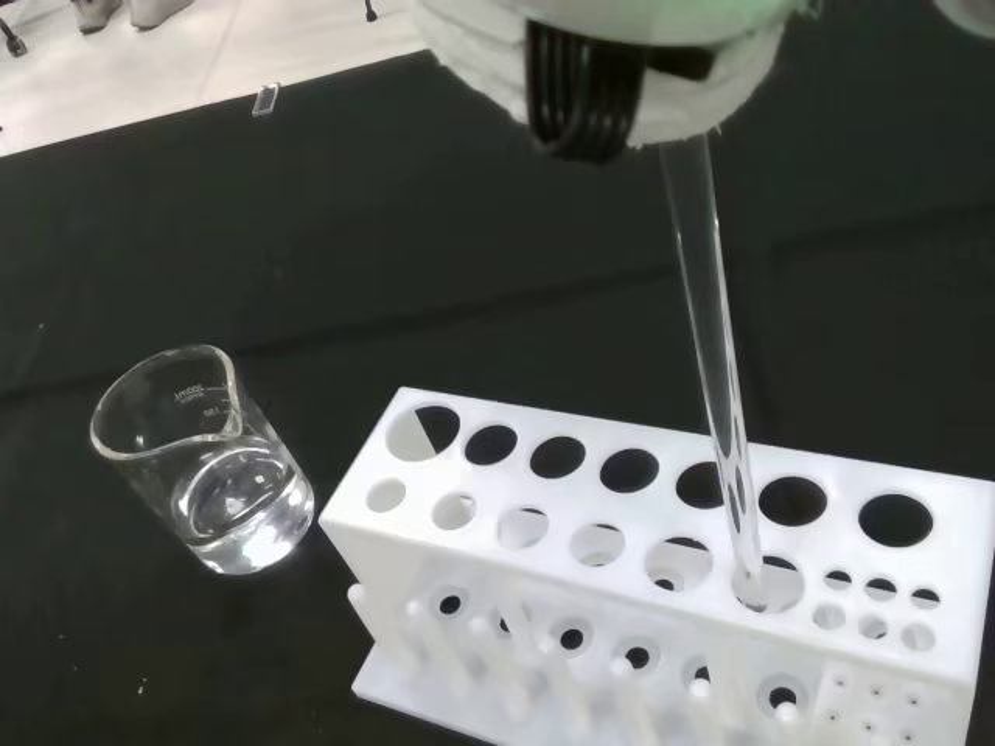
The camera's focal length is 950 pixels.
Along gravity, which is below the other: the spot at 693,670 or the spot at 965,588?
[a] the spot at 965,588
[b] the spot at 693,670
[b]
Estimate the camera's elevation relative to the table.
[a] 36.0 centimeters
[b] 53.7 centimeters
[a]
